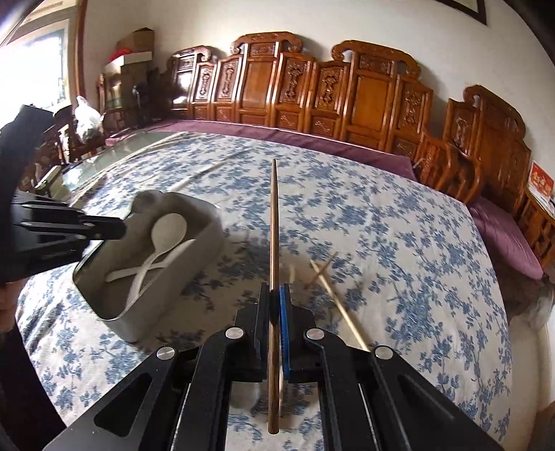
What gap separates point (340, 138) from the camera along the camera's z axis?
3.789ft

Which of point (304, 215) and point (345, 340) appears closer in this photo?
point (345, 340)

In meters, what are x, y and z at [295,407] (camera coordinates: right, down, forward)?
(0.017, 0.166, 0.149)

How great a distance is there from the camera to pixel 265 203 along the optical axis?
1.304 ft

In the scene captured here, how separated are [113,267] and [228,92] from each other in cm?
145.1

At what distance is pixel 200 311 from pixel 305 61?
1.381m

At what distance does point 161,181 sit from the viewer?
455 millimetres

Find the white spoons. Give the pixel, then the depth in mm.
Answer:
[165,231], 291 mm

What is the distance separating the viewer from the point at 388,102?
37.68 inches

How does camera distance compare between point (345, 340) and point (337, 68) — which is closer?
point (345, 340)

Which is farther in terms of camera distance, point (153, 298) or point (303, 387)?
point (153, 298)

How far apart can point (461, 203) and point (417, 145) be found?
2.101 ft

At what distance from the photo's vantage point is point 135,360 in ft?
0.540

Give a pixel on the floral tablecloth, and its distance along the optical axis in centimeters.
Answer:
(382, 227), 36.3 centimeters

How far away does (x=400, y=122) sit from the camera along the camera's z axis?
97.3 cm

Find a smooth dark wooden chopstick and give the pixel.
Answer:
(274, 224)

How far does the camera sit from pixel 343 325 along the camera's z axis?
0.222 m

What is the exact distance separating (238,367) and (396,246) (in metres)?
0.340

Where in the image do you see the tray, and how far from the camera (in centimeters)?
(204, 245), 26.0 centimeters

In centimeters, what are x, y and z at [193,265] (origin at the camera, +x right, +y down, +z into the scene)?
(-10.1, 4.8, 24.9)

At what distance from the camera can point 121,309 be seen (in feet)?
0.673
